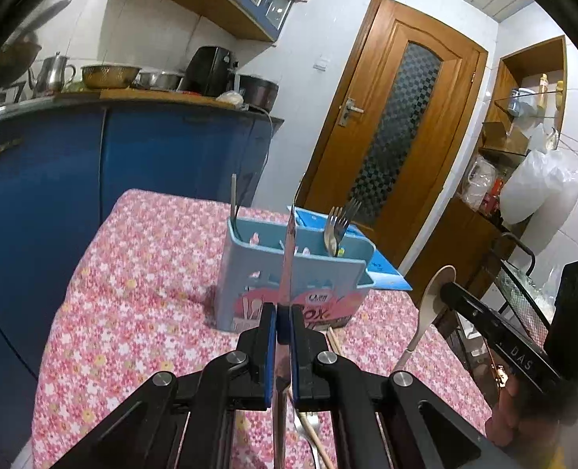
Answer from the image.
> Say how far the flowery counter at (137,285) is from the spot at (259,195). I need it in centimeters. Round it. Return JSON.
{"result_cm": 149}
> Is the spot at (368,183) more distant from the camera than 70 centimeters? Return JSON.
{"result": true}
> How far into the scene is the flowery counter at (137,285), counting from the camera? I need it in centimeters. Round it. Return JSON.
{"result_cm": 25}
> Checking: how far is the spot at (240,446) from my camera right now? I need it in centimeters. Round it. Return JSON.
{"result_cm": 14}
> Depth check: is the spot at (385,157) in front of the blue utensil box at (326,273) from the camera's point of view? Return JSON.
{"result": false}
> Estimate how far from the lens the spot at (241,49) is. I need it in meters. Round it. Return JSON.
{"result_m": 1.30}
